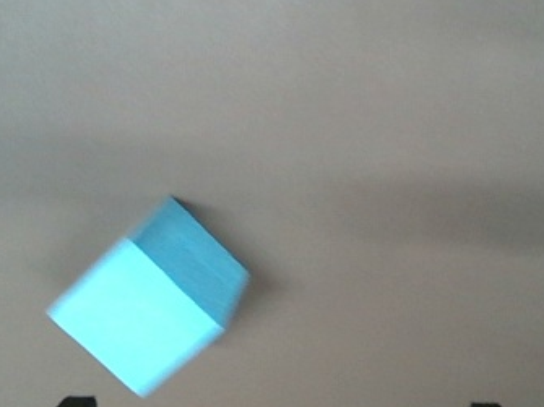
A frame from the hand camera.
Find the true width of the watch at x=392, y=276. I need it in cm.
I can't spot any watch.
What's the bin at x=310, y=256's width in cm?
I can't find the bin in this picture.
Point to the loose blue block.
x=146, y=307
